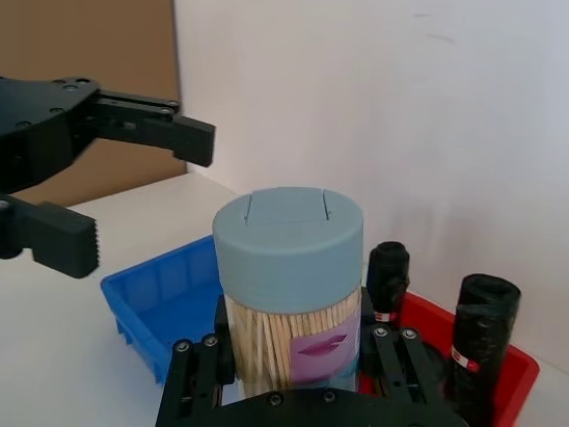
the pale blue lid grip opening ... 4cm
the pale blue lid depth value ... 11cm
